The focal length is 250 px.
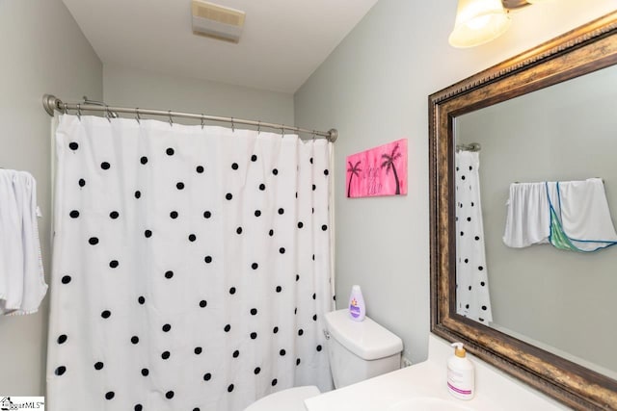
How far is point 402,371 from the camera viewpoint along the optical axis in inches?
35.4

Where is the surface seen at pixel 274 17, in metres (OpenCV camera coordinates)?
(-0.19, -1.05, 1.39)

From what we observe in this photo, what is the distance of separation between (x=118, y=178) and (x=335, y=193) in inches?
48.0

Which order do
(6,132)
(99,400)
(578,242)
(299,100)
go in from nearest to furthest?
(578,242)
(6,132)
(99,400)
(299,100)

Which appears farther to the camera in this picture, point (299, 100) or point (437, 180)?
point (299, 100)

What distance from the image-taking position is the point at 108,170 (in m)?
1.22

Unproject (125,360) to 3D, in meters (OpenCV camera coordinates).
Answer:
(-0.92, 0.78, 1.25)

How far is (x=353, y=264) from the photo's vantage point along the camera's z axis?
148 cm

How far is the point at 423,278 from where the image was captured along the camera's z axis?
1014mm

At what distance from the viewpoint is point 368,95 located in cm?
132

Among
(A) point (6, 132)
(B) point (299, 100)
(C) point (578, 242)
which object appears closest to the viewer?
(C) point (578, 242)

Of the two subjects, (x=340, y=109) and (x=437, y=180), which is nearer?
(x=437, y=180)

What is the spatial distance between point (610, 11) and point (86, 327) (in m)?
2.10

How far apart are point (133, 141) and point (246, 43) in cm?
96

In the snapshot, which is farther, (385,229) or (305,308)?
(305,308)

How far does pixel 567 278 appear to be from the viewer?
0.62 meters

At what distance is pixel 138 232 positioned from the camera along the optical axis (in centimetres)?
126

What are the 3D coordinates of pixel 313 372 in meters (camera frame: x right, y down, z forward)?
(0.03, 1.08, 1.60)

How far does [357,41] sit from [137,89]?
5.57 feet

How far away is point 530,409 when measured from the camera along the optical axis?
2.16 feet

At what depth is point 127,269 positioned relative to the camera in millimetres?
1245

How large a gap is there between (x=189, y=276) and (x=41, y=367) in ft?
2.35

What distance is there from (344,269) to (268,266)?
478 mm
